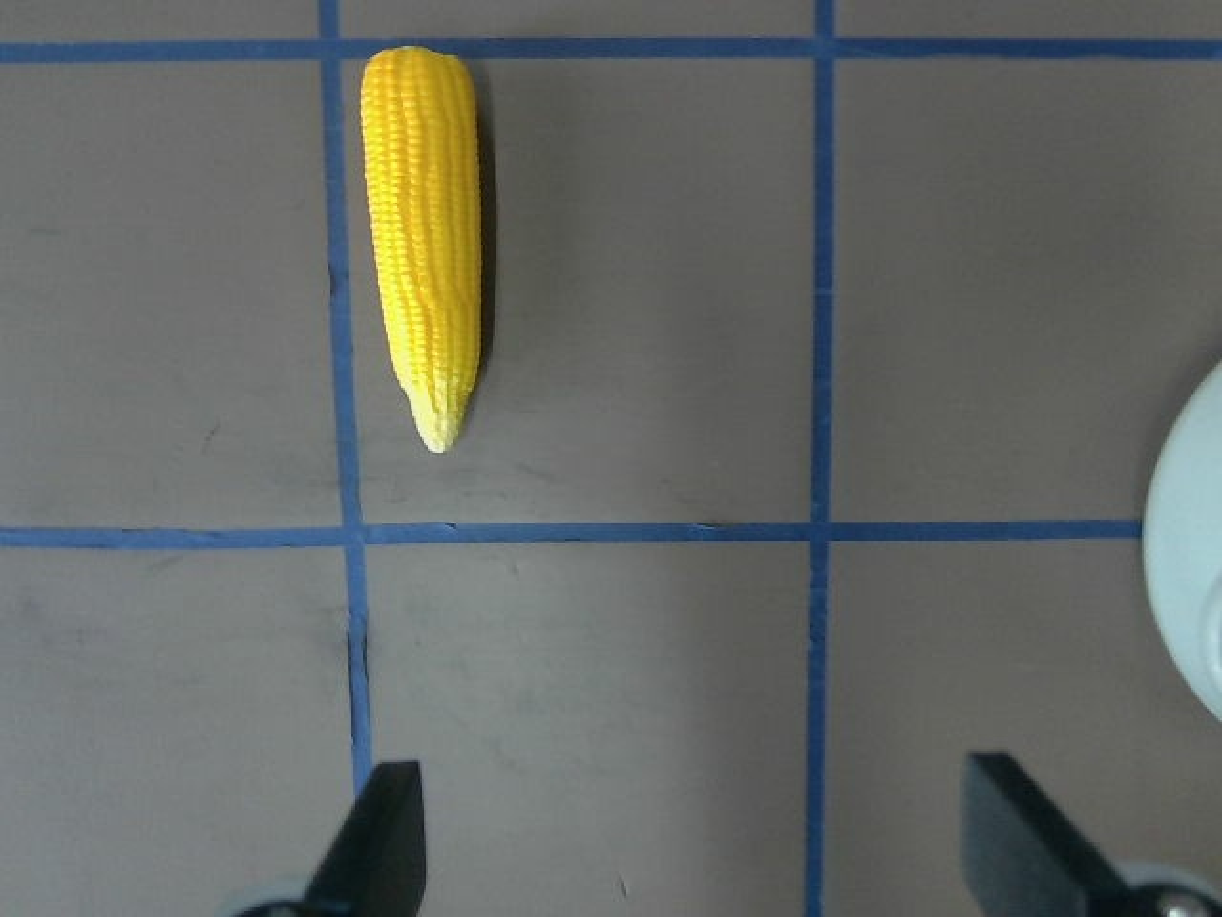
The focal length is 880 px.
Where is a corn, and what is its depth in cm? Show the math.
Location: (417, 96)
Edge pixels: (413, 49), (441, 451)
Apparent span = √((441 - 413)² + (451 - 49)²) = 403 px
Actual span ≈ 18.2 cm
Distance = focal length · actual span / apparent span = 880 · 18.2 / 403 = 39.7 cm
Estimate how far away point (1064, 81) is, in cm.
42.9
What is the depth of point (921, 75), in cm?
42.8
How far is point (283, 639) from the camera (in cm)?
46.1
